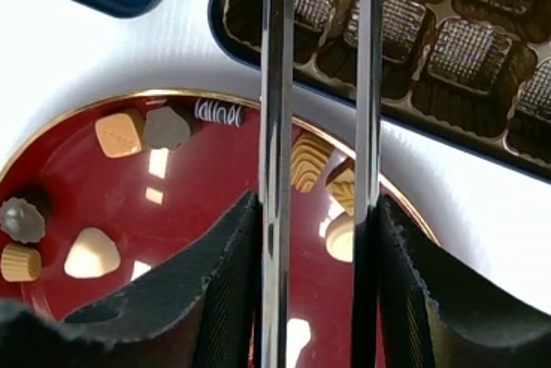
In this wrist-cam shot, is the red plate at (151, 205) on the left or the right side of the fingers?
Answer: left
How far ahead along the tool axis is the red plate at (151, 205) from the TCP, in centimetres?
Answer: It's 10 centimetres.
